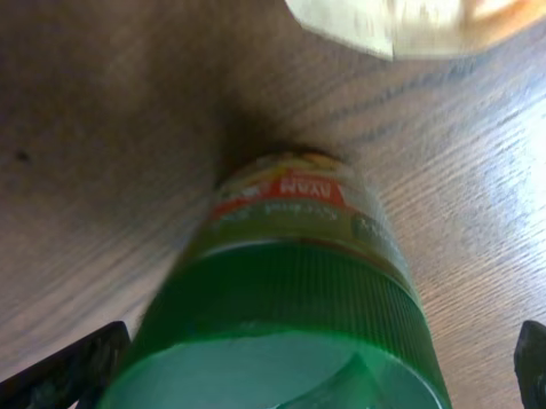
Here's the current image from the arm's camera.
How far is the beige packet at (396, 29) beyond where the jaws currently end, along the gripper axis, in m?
0.019 meters
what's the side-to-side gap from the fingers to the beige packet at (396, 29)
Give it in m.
Right 0.016 meters
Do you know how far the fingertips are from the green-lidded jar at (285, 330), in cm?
4.4 centimeters
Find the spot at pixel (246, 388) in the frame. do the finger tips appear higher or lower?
Higher
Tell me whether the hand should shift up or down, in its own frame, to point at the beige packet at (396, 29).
Up
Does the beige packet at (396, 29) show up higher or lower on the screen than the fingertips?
Higher
